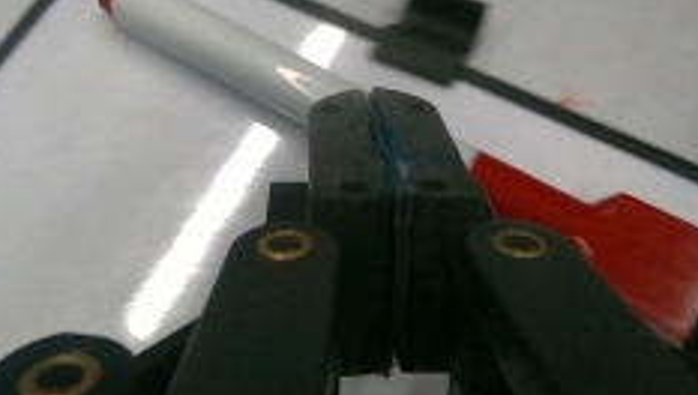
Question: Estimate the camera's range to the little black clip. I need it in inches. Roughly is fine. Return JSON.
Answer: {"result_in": 5}

